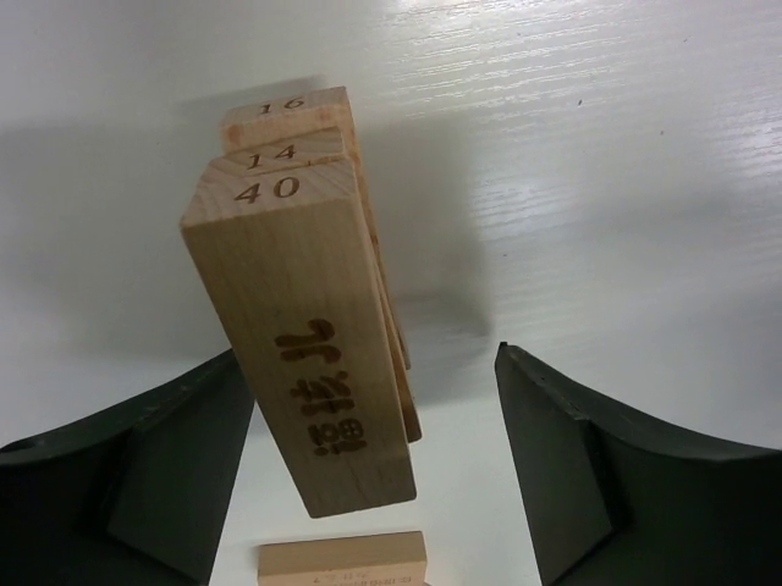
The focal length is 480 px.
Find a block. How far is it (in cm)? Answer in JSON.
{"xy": [373, 560], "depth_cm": 21.2}
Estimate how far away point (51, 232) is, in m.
0.119
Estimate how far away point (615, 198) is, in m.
0.134
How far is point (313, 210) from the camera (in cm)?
6.8
